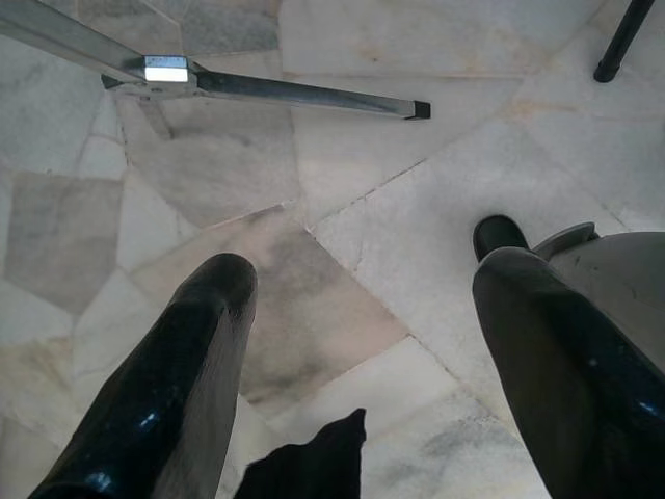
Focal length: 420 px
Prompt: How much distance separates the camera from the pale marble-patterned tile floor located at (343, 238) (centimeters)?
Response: Approximately 64.5 centimeters.

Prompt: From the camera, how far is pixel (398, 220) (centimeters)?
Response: Approximately 62.4 centimeters.

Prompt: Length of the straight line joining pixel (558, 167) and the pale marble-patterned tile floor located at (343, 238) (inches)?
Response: Approximately 12.5 inches.

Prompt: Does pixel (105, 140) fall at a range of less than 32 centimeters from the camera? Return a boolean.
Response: False

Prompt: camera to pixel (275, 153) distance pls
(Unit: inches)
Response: Approximately 25.4 inches.

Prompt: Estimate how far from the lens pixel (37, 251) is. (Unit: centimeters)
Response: Approximately 80.0 centimeters.

